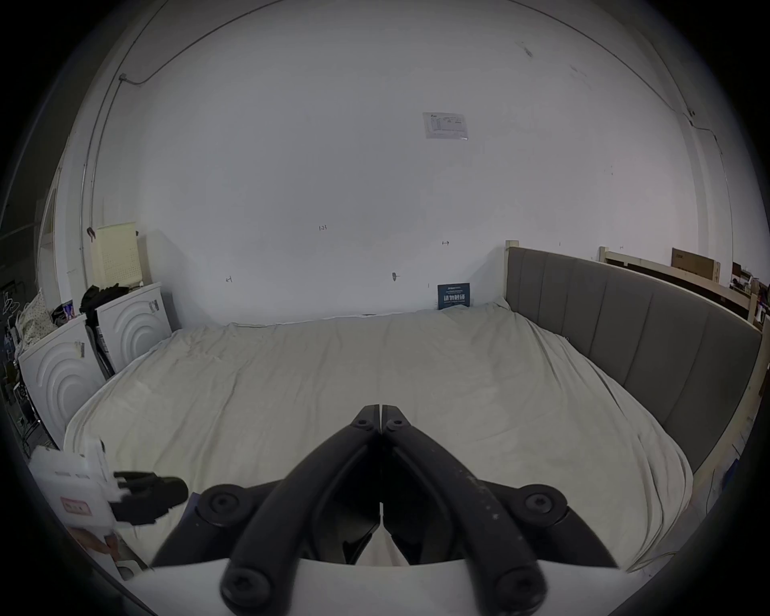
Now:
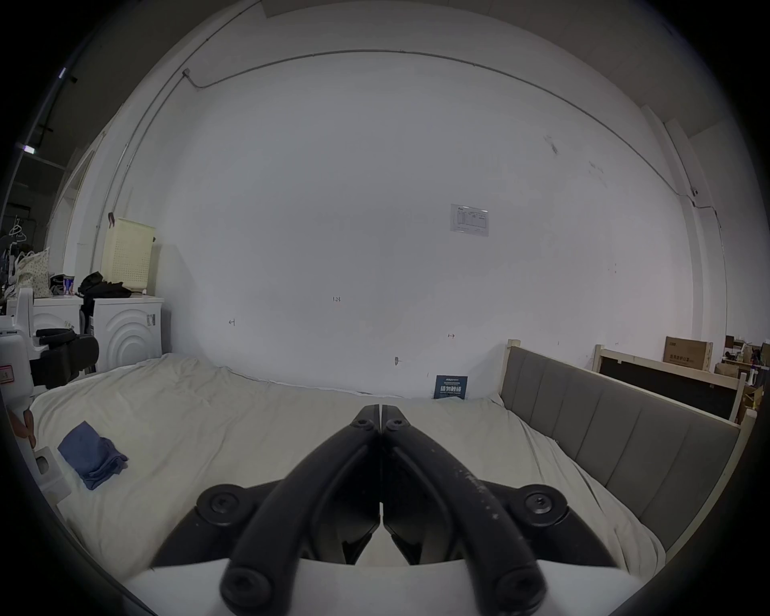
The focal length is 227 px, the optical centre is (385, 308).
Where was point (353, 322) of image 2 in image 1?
[344, 246]
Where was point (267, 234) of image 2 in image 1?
[241, 185]
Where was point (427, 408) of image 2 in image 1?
[432, 319]
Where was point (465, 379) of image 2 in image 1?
[467, 286]
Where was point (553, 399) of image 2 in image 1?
[557, 294]
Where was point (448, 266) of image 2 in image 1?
[430, 173]
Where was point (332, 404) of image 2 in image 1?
[336, 330]
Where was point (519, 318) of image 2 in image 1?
[514, 219]
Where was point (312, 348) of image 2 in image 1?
[309, 282]
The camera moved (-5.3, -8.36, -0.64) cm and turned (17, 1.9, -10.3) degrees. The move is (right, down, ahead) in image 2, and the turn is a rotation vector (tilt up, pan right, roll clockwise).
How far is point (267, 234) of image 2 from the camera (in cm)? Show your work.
In image 1: (241, 185)
Lens distortion: too large to triangulate
Depth: about 115.2 cm
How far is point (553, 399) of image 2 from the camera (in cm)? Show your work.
In image 1: (557, 294)
Lens distortion: too large to triangulate
Depth: about 63.6 cm
